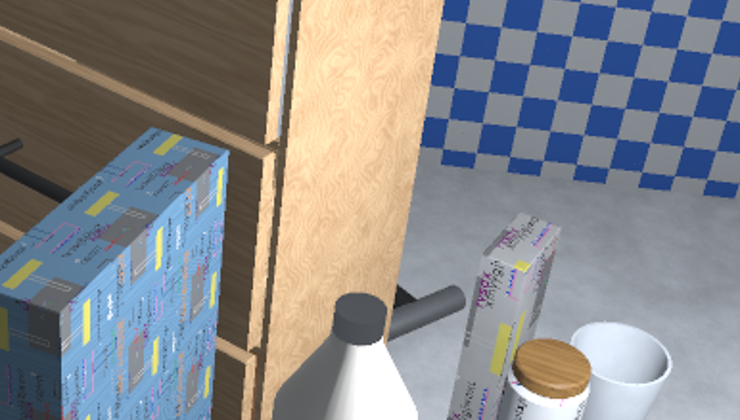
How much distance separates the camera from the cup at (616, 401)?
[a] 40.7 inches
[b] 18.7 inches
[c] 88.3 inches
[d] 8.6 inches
a
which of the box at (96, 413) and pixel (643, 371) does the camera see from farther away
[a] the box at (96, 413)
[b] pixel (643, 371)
b
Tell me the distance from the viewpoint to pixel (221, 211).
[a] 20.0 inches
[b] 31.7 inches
b
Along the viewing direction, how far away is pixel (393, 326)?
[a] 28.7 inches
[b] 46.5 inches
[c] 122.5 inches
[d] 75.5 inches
b
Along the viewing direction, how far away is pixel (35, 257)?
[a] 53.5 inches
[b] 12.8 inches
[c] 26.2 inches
c
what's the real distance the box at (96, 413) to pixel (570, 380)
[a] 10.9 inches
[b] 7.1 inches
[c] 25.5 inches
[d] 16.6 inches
d
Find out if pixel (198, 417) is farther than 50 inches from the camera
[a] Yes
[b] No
b
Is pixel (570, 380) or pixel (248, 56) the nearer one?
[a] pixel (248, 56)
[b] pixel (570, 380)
a
